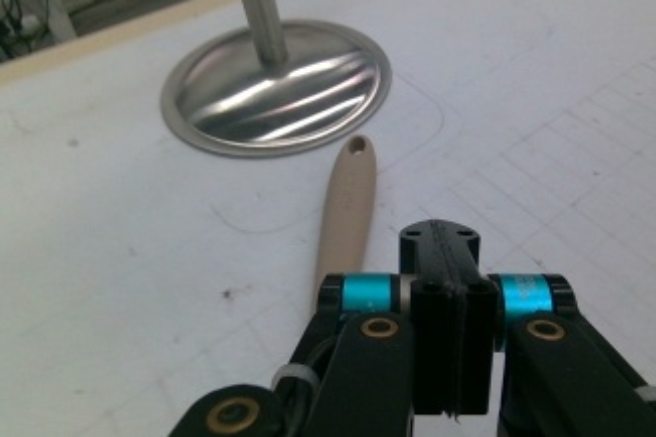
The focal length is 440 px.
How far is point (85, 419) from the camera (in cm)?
16.6
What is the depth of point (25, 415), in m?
0.17
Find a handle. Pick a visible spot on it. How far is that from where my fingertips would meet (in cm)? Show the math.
Where the fingertips would meet: pixel (429, 266), depth ≈ 11.4 cm
Handle: pixel (345, 210), depth ≈ 20.7 cm
Forward = object depth - fingertip depth = 20.7 - 11.4 = 9.3 cm
Right of the fingertips ≈ -3.2 cm
Down from the fingertips ≈ -2.0 cm
Straight-line distance = √(forward² + right² + down²) = √(9.3² + (-3.2)² + (-2.0)²) = 10.0 cm
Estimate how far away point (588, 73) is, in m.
0.29
